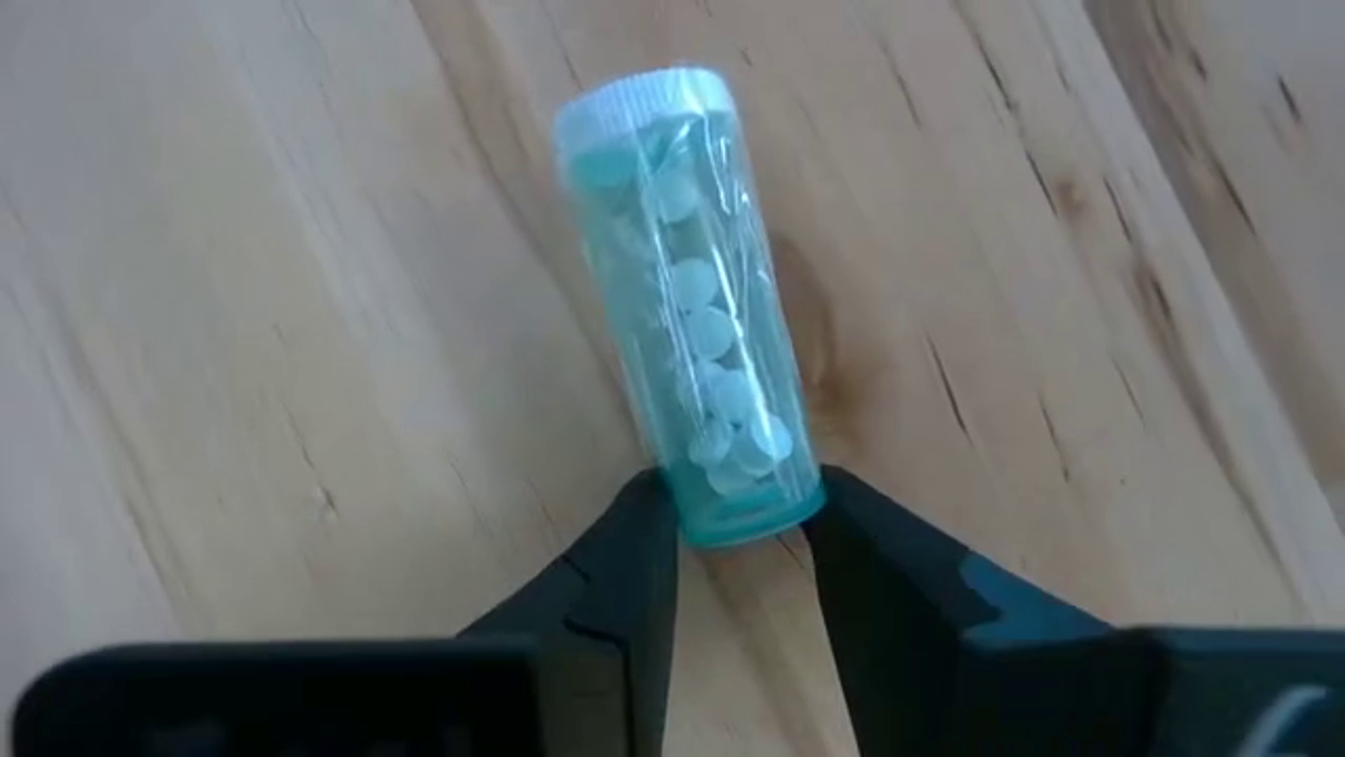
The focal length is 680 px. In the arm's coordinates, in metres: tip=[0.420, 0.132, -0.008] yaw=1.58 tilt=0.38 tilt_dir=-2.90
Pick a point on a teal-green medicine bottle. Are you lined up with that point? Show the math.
Teal-green medicine bottle: pixel (686, 318)
Spot straight below the gripper: (753, 495)
Gap right in the picture ≈ -0.009 m
Gap up in the picture ≈ 0.026 m
Picture right, in the arm's axes = (cos(yaw), sin(yaw)) = (cos(1.58), sin(1.58)) = (-0.009, 1.000)
Picture up, in the arm's axes = (-sin(yaw), cos(yaw)) = (-1.000, -0.009)
Move = gap right × picture right + gap up × picture up = -0.009 × (-0.009, 1.000) + 0.026 × (-1.000, -0.009) = (-0.026, -0.009) m
New position = tip + move = (0.420, 0.132) + (-0.026, -0.009) = (0.394, 0.123) m
Length of the move = √((-0.026)² + (-0.009)²) = 0.028 m
Lined up (within 0.02 m)? 0.028 ≥ 0.02, so no
